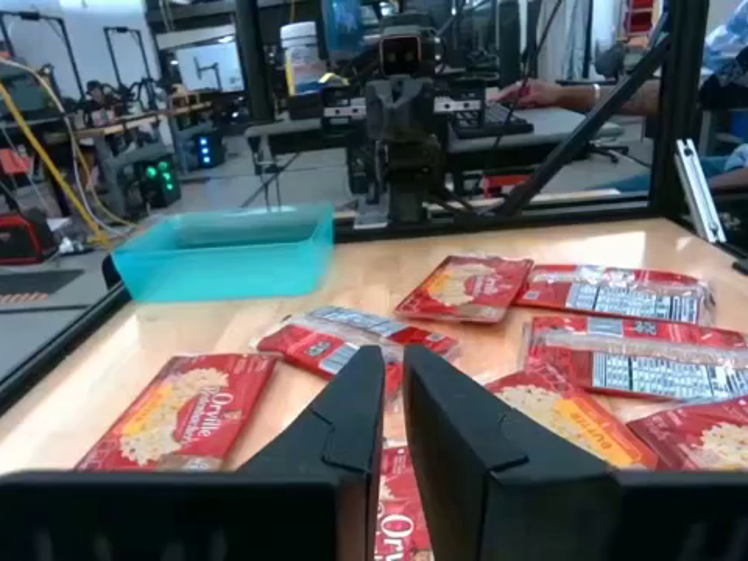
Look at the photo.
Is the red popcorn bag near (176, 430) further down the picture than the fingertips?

Yes.

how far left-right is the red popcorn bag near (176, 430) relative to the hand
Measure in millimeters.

139 millimeters left.

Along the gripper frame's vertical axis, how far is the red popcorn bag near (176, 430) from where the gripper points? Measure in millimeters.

Go 171 millimeters down.

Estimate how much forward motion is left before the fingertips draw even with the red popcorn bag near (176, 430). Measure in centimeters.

21.4 centimeters from the fingertips.

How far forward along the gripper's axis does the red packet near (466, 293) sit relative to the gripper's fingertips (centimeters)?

39.0 centimeters.

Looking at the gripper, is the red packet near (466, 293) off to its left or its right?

Pretty sure it's right.

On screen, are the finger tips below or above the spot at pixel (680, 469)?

In the photo, the finger tips are above the spot at pixel (680, 469).

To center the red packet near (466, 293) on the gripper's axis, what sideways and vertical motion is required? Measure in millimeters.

It's 107 millimeters right and 130 millimeters down in the gripper's frame.

